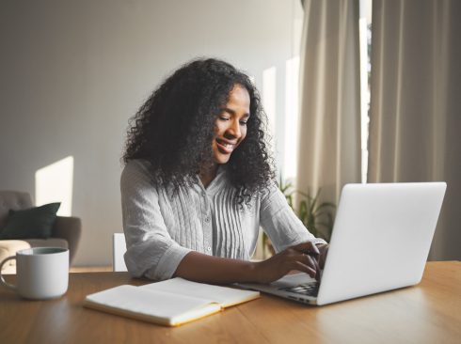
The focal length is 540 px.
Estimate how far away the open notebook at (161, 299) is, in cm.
98.5
